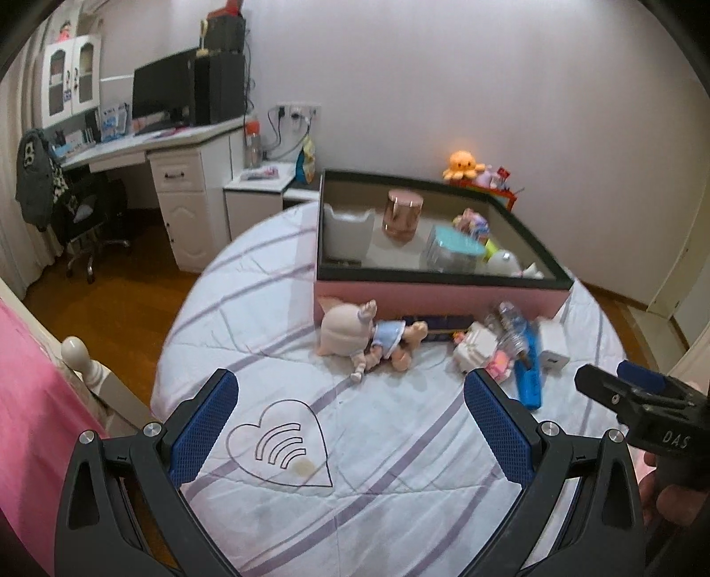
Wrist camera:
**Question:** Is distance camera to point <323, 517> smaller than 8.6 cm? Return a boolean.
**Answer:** false

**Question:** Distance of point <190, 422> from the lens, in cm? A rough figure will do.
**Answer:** ~7 cm

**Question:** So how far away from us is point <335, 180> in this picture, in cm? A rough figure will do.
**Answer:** ~38 cm

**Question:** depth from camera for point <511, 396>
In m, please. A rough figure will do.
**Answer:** ~0.19 m

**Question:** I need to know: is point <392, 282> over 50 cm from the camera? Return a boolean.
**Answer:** false

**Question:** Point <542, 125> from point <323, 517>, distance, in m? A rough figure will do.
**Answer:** ~1.75 m

